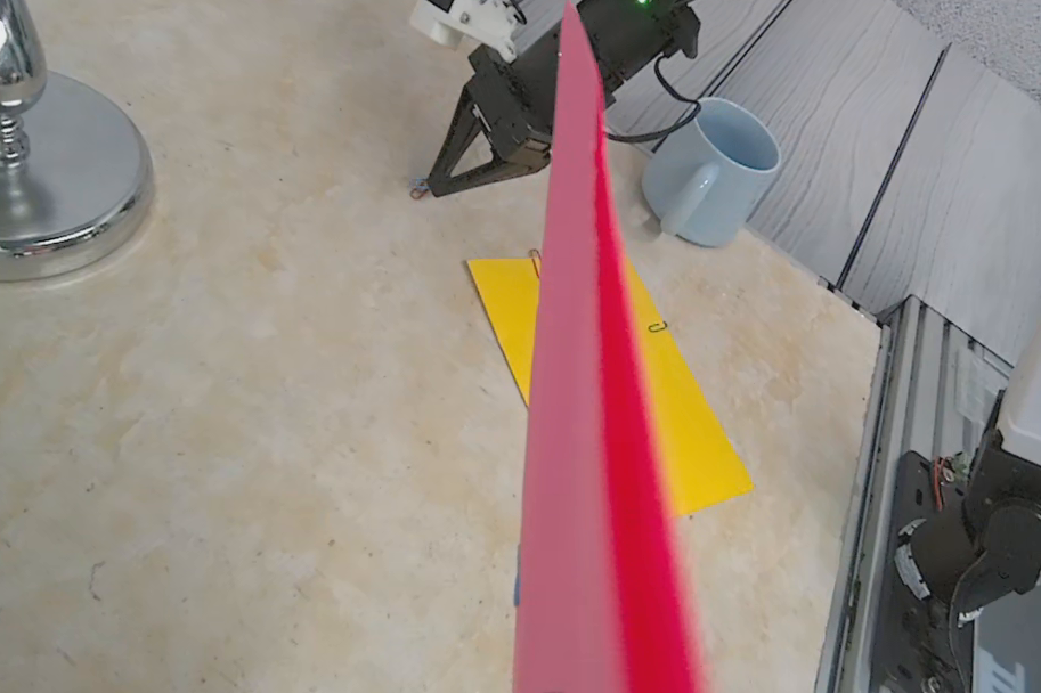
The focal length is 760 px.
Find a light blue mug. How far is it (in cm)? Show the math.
Position in the image: (713, 171)
Endpoints: (667, 234), (750, 111)
Size in pixels = sqrt((750 - 667)**2 + (234 - 111)**2) = 148 px
Real size ~ 13.0 cm
Depth = focal length * real size / size in pixels = 760 * 13.0 / 148 = 66.8 cm
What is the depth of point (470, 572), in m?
0.412
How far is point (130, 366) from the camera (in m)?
0.403
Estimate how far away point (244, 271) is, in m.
0.469
